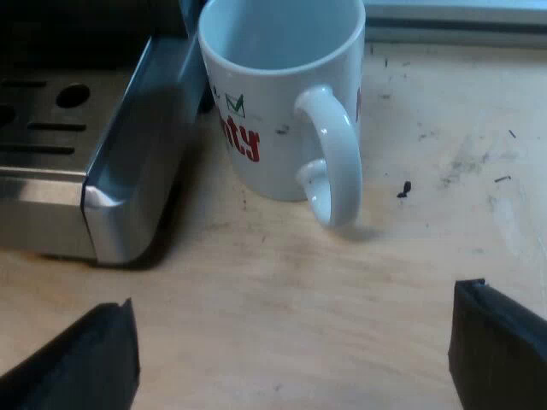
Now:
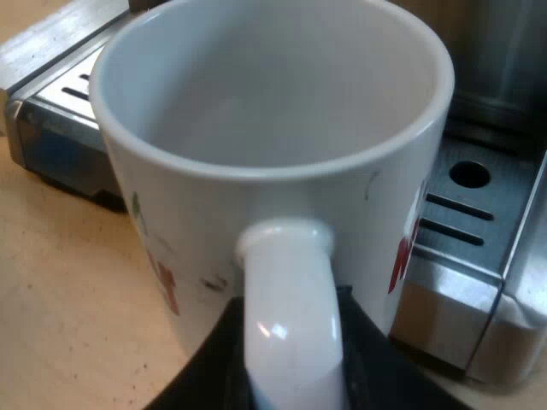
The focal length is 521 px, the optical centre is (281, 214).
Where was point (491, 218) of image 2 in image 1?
[84, 127]
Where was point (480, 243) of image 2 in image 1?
[72, 151]
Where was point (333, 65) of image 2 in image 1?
out of view
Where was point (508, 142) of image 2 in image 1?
[110, 58]
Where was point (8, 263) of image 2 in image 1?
out of view
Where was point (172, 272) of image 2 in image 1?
moved
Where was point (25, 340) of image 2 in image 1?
out of view
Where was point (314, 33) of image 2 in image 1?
out of view
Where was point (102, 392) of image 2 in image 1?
out of view
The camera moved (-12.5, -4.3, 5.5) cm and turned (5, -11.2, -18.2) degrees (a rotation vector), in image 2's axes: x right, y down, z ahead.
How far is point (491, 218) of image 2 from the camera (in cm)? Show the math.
In image 1: (84, 127)
Lens distortion: small
Corrected for the turn = (84, 127) rotated by (-5, 11.2, 18.2) degrees = (221, 137)
Disparity in x = 221 - 491 = -270 px
Pixels from centre = 221 - 281 = -60 px
Depth = (focal length × move right - pixels from centre × move ahead) / disparity = (521 × (-12.5) - (-60) × 5.5) / (-270) = (-6512.5 - (-330)) / (-270) = -6182.5 / (-270) = 22.9 cm
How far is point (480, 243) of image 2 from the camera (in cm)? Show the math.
In image 1: (72, 151)
Lens distortion: small
Corrected for the turn = (72, 151) rotated by (-5, 11.2, 18.2) degrees = (204, 156)
Disparity in x = 204 - 480 = -276 px
Pixels from centre = 204 - 281 = -77 px
Depth = (focal length × move right - pixels from centre × move ahead) / disparity = (521 × (-12.5) - (-77) × 5.5) / (-276) = (-6512.5 - (-423.5)) / (-276) = -6089 / (-276) = 22.1 cm
